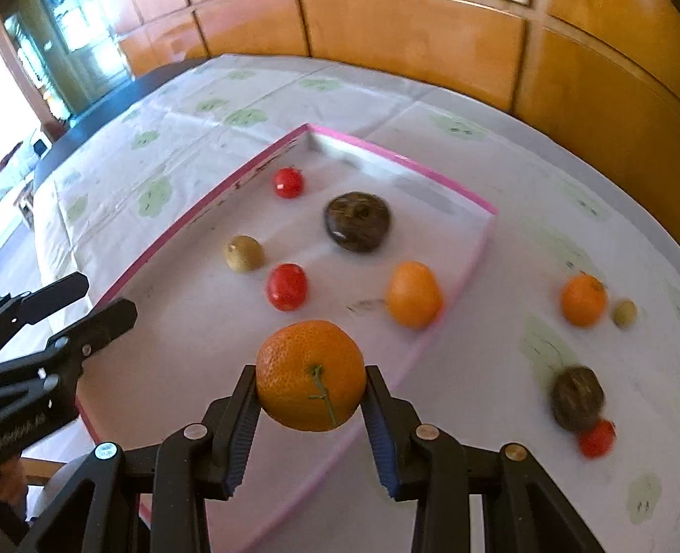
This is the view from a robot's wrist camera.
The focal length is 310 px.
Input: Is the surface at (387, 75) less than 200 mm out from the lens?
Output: nope
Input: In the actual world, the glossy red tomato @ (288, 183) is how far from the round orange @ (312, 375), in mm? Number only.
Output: 178
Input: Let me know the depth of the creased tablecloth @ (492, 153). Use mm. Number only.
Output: 280
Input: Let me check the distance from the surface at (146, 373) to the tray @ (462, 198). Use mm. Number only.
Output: 264
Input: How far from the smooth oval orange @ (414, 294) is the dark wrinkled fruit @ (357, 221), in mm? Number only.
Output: 65
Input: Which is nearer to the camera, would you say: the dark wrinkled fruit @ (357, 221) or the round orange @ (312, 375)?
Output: round orange
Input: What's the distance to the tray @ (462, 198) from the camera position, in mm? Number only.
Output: 216
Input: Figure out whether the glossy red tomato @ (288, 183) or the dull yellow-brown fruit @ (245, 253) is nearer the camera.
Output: dull yellow-brown fruit
